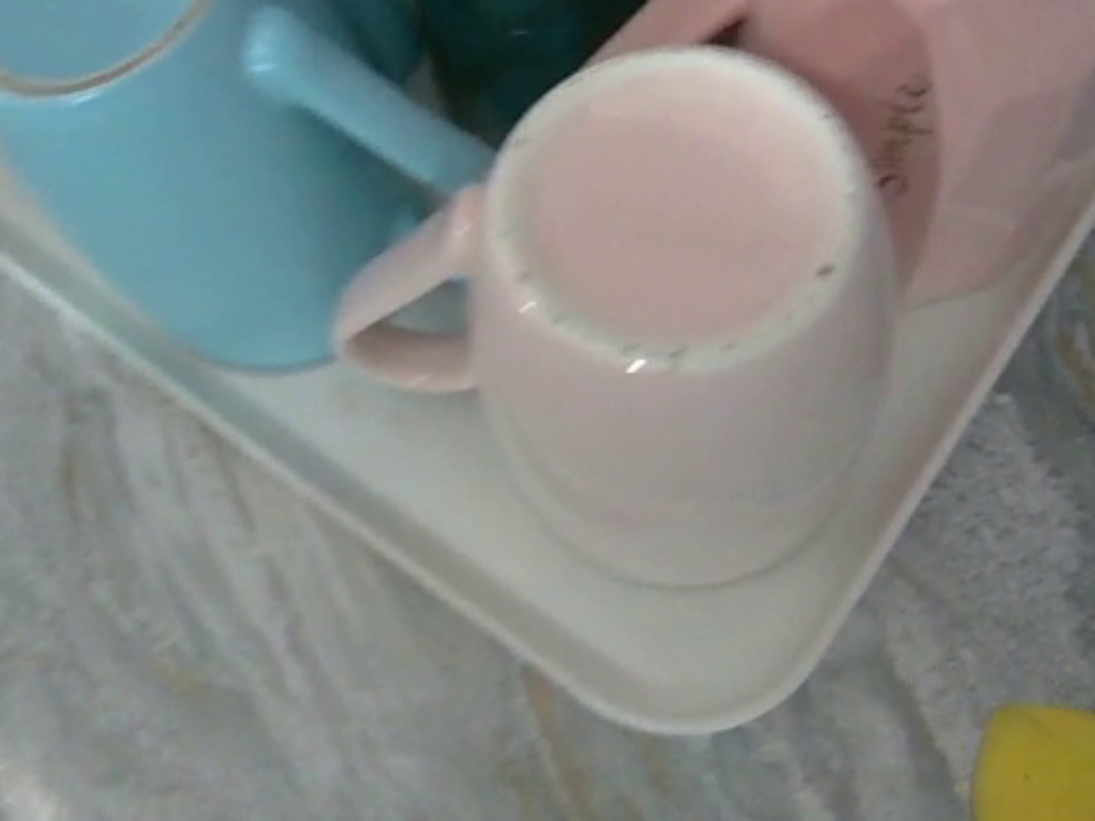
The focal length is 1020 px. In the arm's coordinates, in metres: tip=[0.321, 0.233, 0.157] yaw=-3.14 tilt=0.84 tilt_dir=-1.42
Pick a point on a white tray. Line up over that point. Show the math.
White tray: at (660, 663)
Where the gripper would land: (587, 778)
Gap right in the picture ≈ 0.018 m
Gap up in the picture ≈ 0.023 m
Picture right, in the arm's axes = (cos(yaw), sin(yaw)) = (cos(-3.14), sin(-3.14)) = (-1.000, -0.002)
Picture up, in the arm's axes = (-sin(yaw), cos(yaw)) = (0.002, -1.000)
Move = gap right × picture right + gap up × picture up = 0.018 × (-1.000, -0.002) + 0.023 × (0.002, -1.000) = (-0.018, -0.023) m
Goal = tip + move = (0.321, 0.233) + (-0.018, -0.023) = (0.303, 0.210) m
Length of the move = √((-0.018)² + (-0.023)²) = 0.029 m
Lined up already (within 0.02 m)? 0.029 ≥ 0.02, so no
